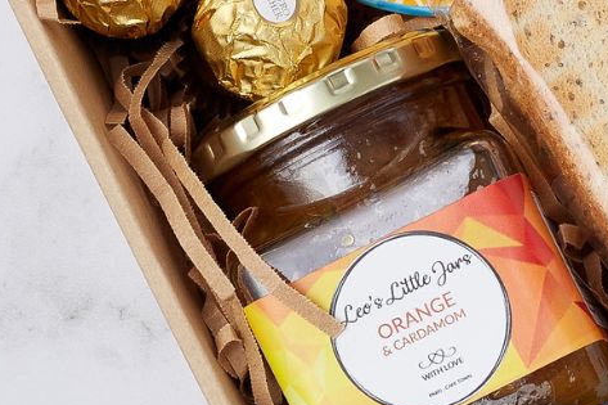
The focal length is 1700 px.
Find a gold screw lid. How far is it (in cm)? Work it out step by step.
Location: (321, 95)
Edge pixels: (193, 160), (447, 34)
Size in pixels = √((447 − 193)² + (160 − 34)²) = 284 px
True size ≈ 5.8 cm
Distance from the camera = focal length × true size / size in pixels = 1700 × 5.8 / 284 = 34.7 cm
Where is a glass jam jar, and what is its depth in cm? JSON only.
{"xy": [406, 277], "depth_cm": 34.2}
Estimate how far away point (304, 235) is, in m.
0.35
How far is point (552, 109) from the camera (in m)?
0.36
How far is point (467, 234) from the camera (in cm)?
34.4
